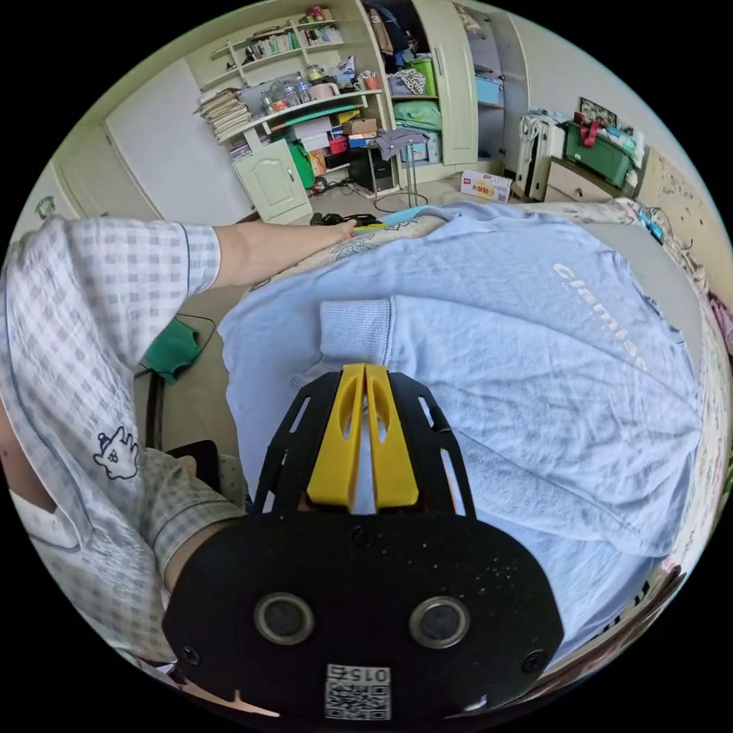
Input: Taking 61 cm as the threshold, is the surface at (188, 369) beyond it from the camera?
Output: yes
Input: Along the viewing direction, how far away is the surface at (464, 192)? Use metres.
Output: That's 1.962 m.
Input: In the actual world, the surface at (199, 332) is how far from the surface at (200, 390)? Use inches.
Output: Straight line: 24.0 in.
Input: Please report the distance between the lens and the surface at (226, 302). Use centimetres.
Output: 166.1 cm from the camera.
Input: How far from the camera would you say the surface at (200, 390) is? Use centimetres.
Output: The depth is 128.8 cm.
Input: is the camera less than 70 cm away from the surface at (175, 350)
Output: no
